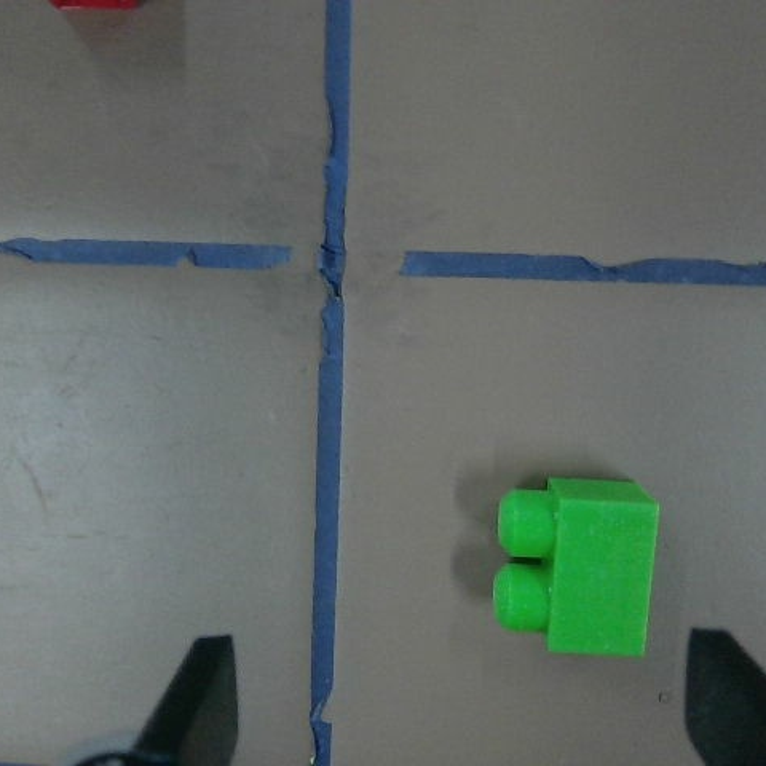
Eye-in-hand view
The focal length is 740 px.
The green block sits 11.1 in from the camera.
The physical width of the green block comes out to 2.3 in.
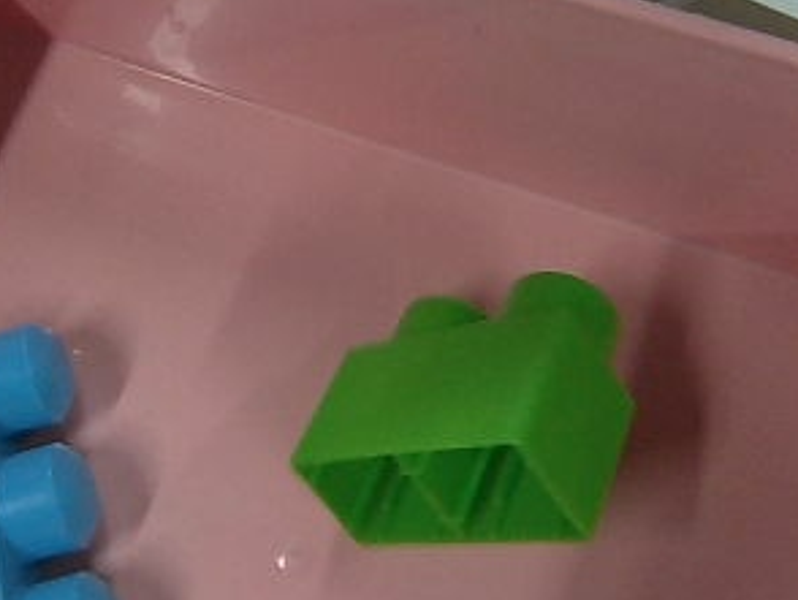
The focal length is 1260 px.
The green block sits 10.5 in from the camera.
